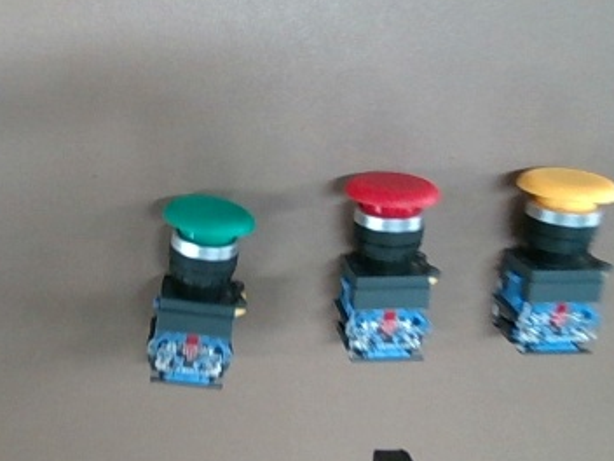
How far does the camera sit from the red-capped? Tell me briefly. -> Looks like 29.1 cm.
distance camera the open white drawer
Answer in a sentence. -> This image doesn't seem to have an open white drawer in it.
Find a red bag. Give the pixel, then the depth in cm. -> I'd need a view that shows the red bag, and this one doesn't.
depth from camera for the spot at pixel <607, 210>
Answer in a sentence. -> I'd estimate 32.6 cm.
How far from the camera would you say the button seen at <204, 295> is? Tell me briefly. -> Roughly 27.9 cm.
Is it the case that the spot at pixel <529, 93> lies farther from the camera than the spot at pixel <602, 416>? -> no
